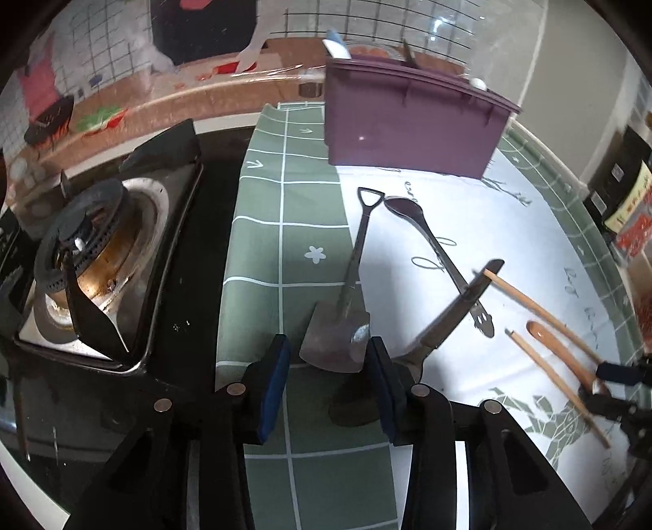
Input: Depth of the shovel spoon near (342, 322) from the viewer? (in cm) Digits only.
Output: 13.3
Input: Checking: how far is the shovel spoon near (342, 322) from point (159, 202)? (in cm) Digits only.
Output: 18.0
Input: between point (116, 263) and point (467, 235) which is further from camera
Output: point (467, 235)
Input: At what distance from the camera does point (453, 371) appear? (in cm) Digits only.
Output: 12.4
Input: Distance, point (307, 430) to point (342, 190)? (in cm) Digits only.
Output: 17.6
Input: Which of these two is further from the camera: point (159, 202), point (307, 430)?
Output: point (159, 202)
